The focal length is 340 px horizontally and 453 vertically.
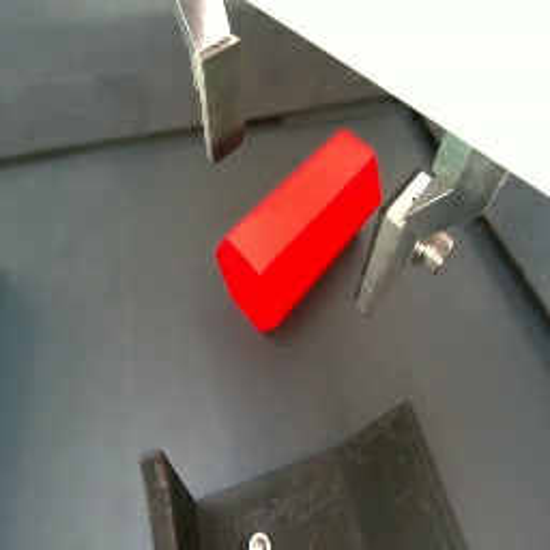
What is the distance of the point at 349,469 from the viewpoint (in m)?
0.16

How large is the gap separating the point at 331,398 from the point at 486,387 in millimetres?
90

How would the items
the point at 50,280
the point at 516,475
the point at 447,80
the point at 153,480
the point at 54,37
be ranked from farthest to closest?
the point at 54,37 > the point at 50,280 > the point at 516,475 > the point at 153,480 > the point at 447,80

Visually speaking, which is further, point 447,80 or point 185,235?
point 185,235

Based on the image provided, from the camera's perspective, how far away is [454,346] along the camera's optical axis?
20.2cm

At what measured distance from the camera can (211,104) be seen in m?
0.15

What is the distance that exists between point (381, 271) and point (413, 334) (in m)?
0.11

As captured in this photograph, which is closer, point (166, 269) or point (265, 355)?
point (265, 355)

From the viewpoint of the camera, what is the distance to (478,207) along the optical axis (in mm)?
97

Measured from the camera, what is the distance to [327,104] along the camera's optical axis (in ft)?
0.95

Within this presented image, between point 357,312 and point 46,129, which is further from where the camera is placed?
point 46,129

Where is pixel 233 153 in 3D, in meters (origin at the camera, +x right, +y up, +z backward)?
(-0.029, 0.075, -0.271)

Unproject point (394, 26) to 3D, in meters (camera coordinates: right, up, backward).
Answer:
(0.027, 0.040, -0.071)

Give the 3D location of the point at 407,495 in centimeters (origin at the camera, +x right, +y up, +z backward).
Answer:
(5.8, -6.8, -13.9)

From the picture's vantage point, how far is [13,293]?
20.7 centimetres

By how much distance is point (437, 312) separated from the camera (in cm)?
21.2

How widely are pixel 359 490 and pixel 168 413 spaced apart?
0.329 feet

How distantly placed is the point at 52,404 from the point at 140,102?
0.577ft

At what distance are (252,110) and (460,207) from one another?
21.5 centimetres

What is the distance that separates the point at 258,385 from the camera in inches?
7.36

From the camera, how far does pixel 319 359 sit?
195 millimetres

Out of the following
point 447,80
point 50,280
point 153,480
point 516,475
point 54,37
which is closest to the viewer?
point 447,80

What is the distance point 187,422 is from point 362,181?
144 mm
